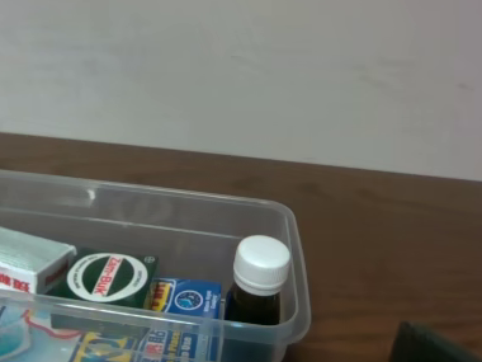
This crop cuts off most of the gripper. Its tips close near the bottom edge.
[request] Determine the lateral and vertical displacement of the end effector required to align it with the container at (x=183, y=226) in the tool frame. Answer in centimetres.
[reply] left 0.4 centimetres, down 8.3 centimetres
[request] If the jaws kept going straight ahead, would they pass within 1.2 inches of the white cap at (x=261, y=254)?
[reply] no
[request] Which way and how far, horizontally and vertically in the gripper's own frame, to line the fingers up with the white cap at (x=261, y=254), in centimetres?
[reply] right 4.1 centimetres, down 5.0 centimetres
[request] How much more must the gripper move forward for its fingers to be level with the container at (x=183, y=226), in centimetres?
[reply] approx. 21.8 centimetres
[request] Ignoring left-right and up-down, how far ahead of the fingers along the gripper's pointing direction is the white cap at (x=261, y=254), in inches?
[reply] approx. 4.9 inches
